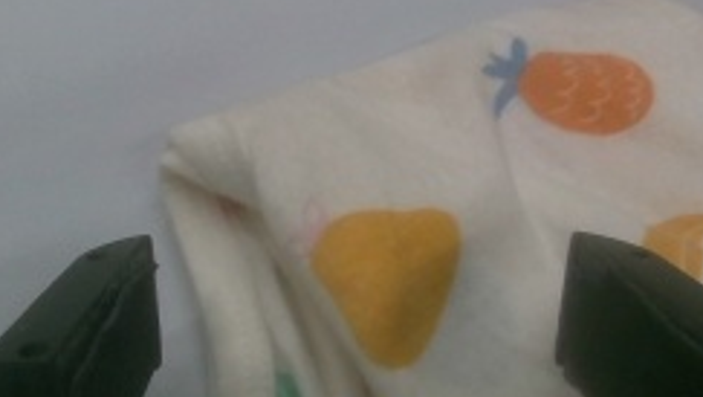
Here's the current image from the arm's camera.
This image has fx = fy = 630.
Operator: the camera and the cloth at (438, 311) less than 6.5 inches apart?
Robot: Yes.
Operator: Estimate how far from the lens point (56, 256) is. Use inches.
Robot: Approx. 4.8 inches.
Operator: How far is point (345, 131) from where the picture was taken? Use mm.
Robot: Approx. 125 millimeters.
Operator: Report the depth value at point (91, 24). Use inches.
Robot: Approx. 6.2 inches.
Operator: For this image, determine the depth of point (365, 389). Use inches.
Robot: Approx. 4.2 inches.
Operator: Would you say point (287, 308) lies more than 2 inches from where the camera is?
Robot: Yes.
